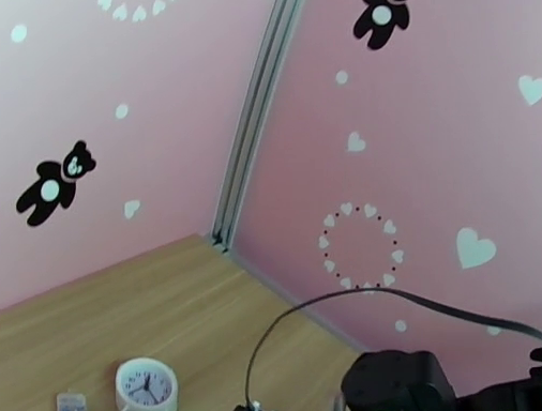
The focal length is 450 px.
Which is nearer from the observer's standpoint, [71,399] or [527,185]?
[71,399]

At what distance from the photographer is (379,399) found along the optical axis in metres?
0.27

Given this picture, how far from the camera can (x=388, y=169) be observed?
0.74 m

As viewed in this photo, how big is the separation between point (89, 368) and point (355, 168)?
0.55 metres

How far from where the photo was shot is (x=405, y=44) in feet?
2.20

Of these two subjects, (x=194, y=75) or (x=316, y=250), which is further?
(x=316, y=250)

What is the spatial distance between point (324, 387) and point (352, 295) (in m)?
0.22

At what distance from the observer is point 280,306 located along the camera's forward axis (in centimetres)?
80.3

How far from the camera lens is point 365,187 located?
30.35 inches

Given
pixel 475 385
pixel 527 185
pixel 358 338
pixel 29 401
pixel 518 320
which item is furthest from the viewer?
pixel 358 338

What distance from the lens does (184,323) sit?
70.6 cm

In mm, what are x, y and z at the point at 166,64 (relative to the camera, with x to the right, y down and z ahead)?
(-171, -221, 673)

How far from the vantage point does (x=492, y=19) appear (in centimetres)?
57.3

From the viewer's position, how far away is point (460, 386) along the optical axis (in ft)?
2.36

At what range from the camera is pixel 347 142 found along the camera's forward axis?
775mm

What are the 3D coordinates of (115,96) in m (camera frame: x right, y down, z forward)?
(-0.238, -0.162, 0.629)

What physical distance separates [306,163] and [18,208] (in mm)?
521

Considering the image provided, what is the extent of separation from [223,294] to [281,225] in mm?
196

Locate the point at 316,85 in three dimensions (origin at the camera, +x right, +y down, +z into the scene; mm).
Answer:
(79, -218, 792)

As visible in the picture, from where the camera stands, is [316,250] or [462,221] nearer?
[462,221]

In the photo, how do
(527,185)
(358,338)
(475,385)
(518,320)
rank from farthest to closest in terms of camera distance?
(358,338) → (475,385) → (518,320) → (527,185)

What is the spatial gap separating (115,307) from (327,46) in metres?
0.57

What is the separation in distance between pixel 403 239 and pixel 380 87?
261 millimetres
